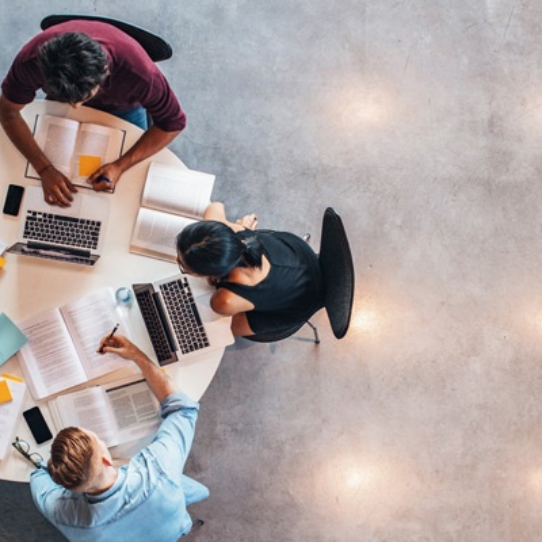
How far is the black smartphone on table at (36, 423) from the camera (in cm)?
243.8
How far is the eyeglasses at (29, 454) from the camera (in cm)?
242.4
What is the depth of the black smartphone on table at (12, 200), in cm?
248.8
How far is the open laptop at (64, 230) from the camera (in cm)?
250.0
